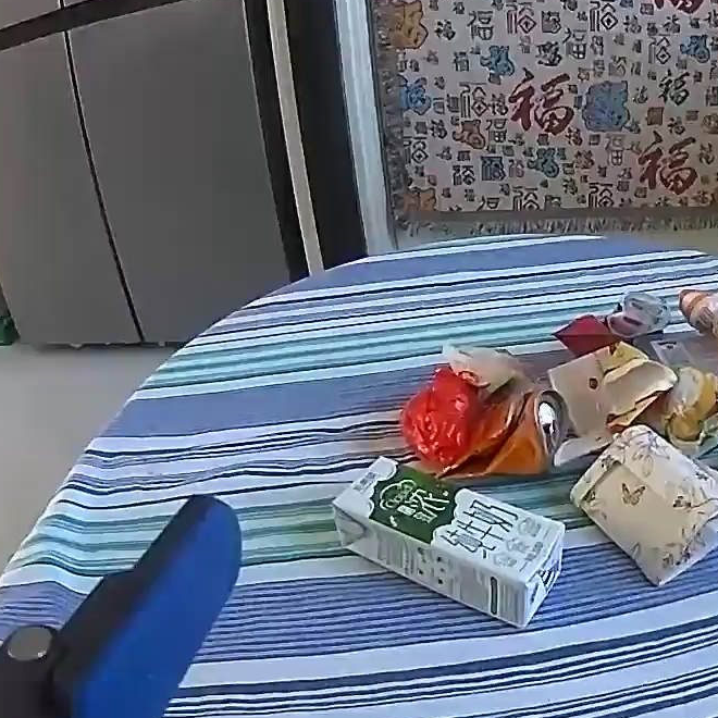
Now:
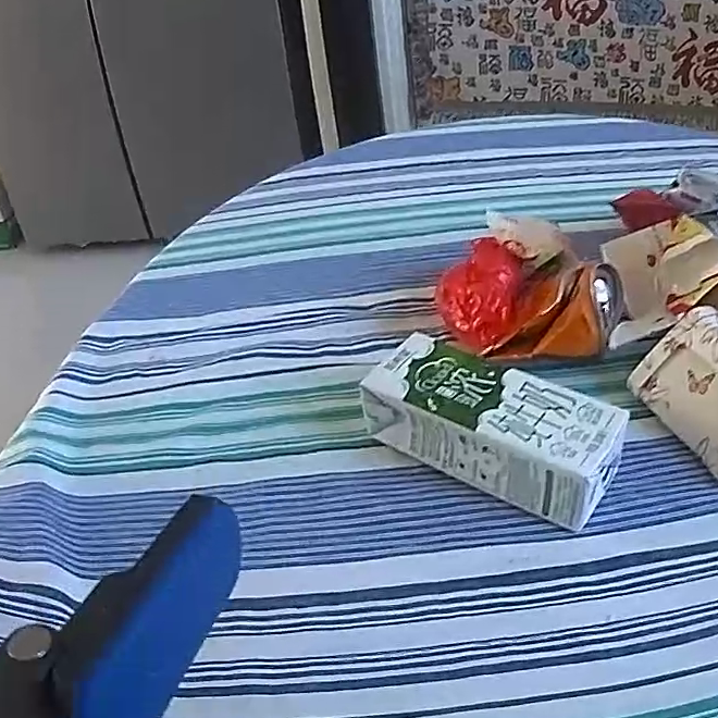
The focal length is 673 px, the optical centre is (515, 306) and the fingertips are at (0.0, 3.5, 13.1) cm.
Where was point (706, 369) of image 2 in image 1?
[637, 483]
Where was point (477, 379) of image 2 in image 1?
[433, 498]
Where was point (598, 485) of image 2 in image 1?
[539, 589]
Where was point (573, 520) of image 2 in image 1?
[518, 619]
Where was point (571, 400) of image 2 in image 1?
[514, 516]
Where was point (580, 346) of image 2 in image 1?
[526, 466]
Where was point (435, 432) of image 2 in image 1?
[397, 545]
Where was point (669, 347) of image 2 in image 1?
[605, 464]
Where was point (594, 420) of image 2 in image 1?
[533, 533]
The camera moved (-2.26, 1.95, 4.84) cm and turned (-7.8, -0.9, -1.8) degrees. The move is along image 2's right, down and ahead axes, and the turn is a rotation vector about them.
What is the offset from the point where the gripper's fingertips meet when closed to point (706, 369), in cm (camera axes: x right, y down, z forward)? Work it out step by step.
Match in image 1: (637, 483)
Lens distortion: small
With the camera's turn undone = (637, 483) rotated by (7.8, 0.9, 1.8) degrees = (641, 392)
Parallax in x = 641 - 706 = -65 px
Pixels from centre = 641 - 515 = 126 px
Depth = (focal length * move right - pixels from centre * move ahead) / parallax = (673 * (-2.26) - 126 * 4.84) / (-65) = (-1520.98 - 609.84) / (-65) = -2130.82 / (-65) = 32.8 cm
Right of the camera ≈ 9.6 cm
Down from the camera ≈ 3.2 cm
From the fingertips = (right, down, depth) - fingertips = (9.6, 3.2, 32.8) - (0.0, 3.5, 13.1) = (9.6, -0.3, 19.7) cm
Between the fingers? no
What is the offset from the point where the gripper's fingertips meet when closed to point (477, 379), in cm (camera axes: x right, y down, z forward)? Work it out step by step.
Match in image 1: (433, 498)
Lens distortion: small
With the camera's turn undone = (433, 498) rotated by (7.8, 0.9, 1.8) degrees = (441, 399)
Parallax in x = 441 - 477 = -36 px
Pixels from centre = 441 - 515 = -74 px
Depth = (focal length * move right - pixels from centre * move ahead) / parallax = (673 * (-2.26) - (-74) * 4.84) / (-36) = (-1520.98 - (-358.16)) / (-36) = -1162.82 / (-36) = 32.3 cm
Right of the camera = (x - centre x) * depth / focal length = (477 - 515) * 32.3 / 673 = -1.8 cm
Down from the camera = (y - centre y) * depth / focal length = (379 - 306) * 32.3 / 673 = 3.5 cm
From the fingertips = (right, down, depth) - fingertips = (-1.8, 3.5, 32.3) - (0.0, 3.5, 13.1) = (-1.8, 0.0, 19.2) cm
Between the fingers? no
